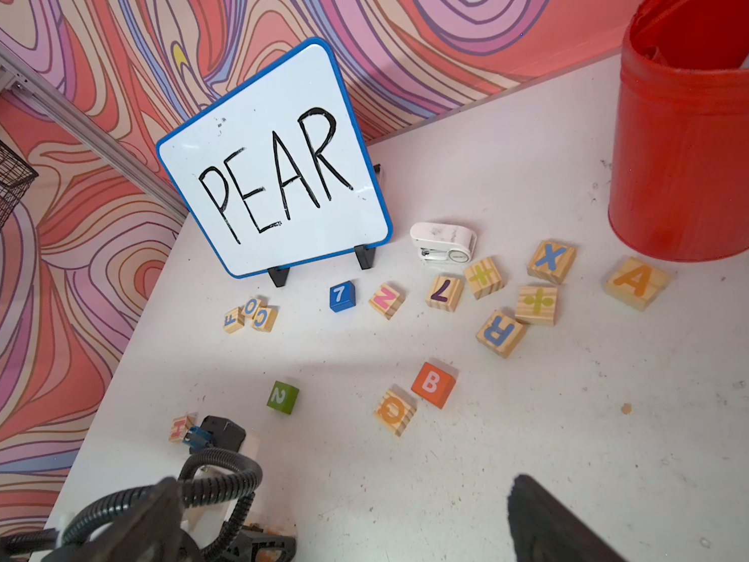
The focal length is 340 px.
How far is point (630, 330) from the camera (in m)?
0.27
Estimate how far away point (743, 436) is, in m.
0.22
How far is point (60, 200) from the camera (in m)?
0.67
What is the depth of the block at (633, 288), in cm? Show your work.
Actual span ≈ 3.5 cm
Edge pixels: (626, 303), (647, 264)
Span in pixels = √((647 − 626)² + (303 − 264)²) = 44 px
Distance from the camera = focal length × actual span ÷ span in pixels = 340 × 3.5 ÷ 44 = 27.0 cm
